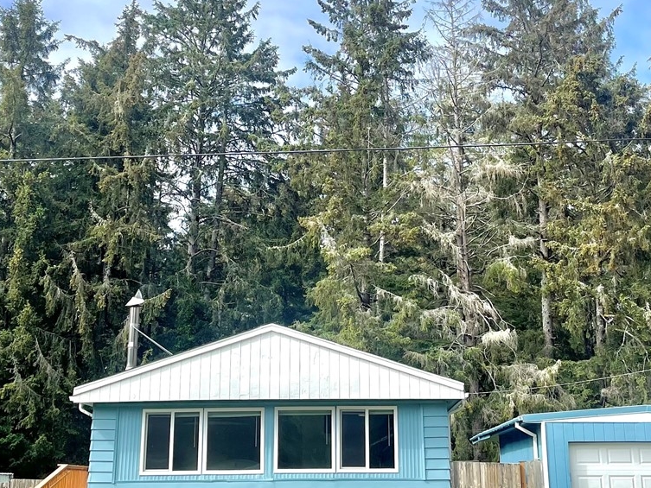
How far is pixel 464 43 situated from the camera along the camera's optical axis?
31514mm

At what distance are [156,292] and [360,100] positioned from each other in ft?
33.2

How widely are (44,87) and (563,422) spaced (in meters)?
27.1

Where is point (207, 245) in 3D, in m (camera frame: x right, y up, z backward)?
(-4.32, -0.03, -35.57)

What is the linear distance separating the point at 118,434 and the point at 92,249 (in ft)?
60.4

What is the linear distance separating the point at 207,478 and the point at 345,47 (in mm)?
20762

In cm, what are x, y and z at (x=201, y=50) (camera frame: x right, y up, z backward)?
(-475, 743, -3668)

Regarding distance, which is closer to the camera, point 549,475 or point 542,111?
point 549,475

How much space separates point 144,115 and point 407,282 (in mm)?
11945

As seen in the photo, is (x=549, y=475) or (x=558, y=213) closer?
(x=549, y=475)

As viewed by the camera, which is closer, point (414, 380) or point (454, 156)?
point (414, 380)

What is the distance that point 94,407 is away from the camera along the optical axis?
16.3 metres

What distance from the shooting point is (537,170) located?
29.8 metres

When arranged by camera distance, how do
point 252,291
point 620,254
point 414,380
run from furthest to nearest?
point 252,291 > point 620,254 > point 414,380

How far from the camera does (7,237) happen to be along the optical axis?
33.2 meters

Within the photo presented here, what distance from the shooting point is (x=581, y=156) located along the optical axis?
2908 cm

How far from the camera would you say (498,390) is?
27.5 metres

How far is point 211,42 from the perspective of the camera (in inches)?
1462

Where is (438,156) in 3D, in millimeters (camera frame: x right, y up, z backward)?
(3628, 2812, -30952)

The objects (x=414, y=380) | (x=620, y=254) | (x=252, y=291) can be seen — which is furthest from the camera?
(x=252, y=291)

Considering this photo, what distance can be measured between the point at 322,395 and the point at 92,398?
3.72 metres

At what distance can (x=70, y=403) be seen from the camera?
31.4 meters

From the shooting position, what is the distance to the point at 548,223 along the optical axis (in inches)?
1162
